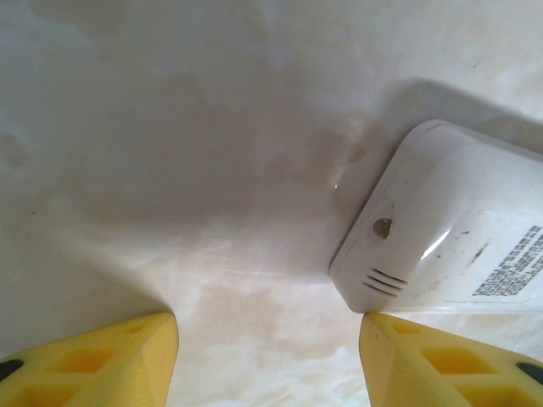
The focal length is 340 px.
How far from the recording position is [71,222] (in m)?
0.068

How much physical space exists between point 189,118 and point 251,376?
0.096 m

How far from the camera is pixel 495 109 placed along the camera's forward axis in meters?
0.083

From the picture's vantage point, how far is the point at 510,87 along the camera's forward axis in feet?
0.264

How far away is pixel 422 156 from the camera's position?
0.242 ft

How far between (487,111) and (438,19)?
3.0 cm

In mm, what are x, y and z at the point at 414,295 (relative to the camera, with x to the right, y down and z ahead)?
(39, 23, 86)

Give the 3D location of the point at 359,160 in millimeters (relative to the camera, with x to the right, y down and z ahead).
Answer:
(22, -11, 80)

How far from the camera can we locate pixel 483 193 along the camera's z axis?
7.2 centimetres

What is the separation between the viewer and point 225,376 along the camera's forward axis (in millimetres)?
114

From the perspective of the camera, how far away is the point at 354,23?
62 mm

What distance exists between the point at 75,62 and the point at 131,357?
0.055 meters

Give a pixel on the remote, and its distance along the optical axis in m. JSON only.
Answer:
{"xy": [458, 237], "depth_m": 0.077}

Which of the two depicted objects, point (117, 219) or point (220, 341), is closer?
point (117, 219)

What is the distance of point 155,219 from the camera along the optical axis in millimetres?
73

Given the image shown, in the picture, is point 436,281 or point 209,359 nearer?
point 436,281

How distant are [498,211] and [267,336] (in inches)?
2.92

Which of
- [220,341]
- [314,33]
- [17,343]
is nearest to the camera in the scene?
[314,33]
